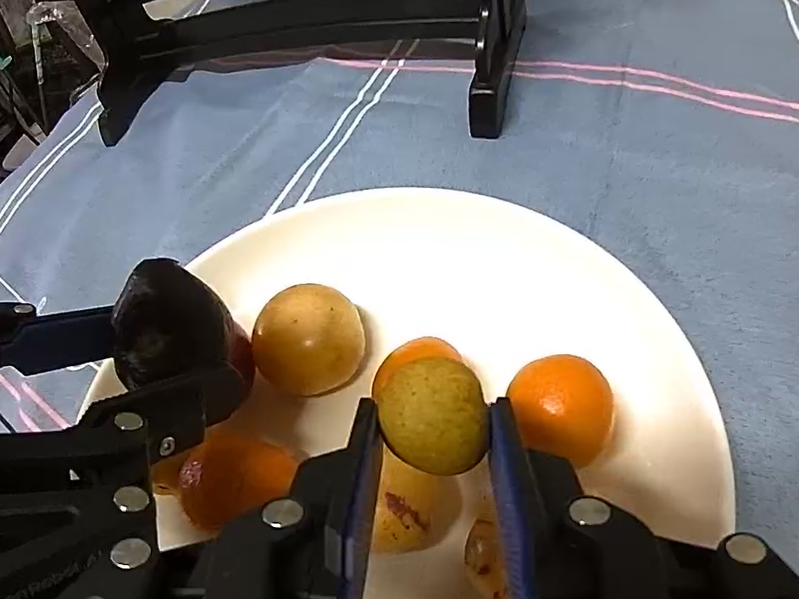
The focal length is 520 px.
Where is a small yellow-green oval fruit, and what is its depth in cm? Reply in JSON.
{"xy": [310, 330], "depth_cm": 19.0}
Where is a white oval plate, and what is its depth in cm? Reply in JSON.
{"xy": [494, 277], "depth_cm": 21.0}
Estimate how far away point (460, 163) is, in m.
0.28
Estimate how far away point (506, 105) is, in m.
0.30
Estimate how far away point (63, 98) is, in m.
1.21
